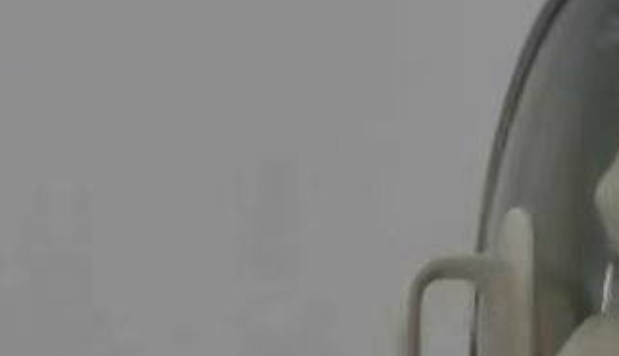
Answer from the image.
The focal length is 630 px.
measured distance the point at (10, 333) to the point at (302, 168) (cm): 27.5
camera-to-point at (396, 143) distance (cm): 53.4
the point at (379, 131) depth (cm): 53.6
point-to-point distance the point at (421, 29)–the point at (379, 131) (cm): 9.4
true distance the point at (110, 287) to the point at (43, 124) (cm): 14.7
distance from camera to the point at (43, 124) (cm): 54.0
